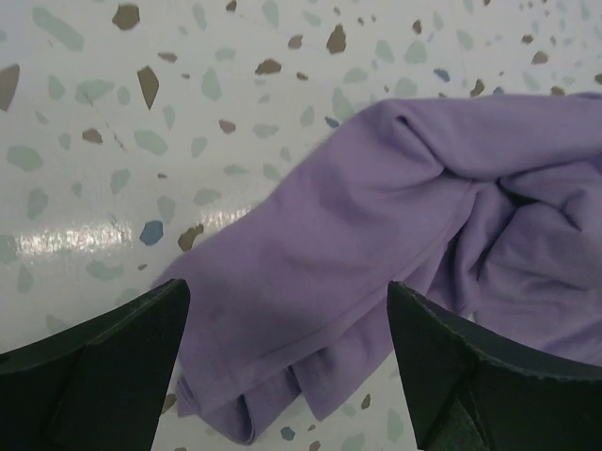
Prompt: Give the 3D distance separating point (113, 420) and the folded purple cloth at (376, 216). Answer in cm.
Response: 17.1 centimetres

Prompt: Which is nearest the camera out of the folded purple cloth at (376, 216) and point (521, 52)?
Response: the folded purple cloth at (376, 216)

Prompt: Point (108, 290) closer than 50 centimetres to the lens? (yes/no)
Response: yes

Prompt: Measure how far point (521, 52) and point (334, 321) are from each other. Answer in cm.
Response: 29.7 centimetres

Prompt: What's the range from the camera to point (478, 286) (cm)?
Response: 26.5 centimetres

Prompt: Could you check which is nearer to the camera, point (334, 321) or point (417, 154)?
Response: point (334, 321)

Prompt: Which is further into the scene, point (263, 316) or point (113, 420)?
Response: point (263, 316)

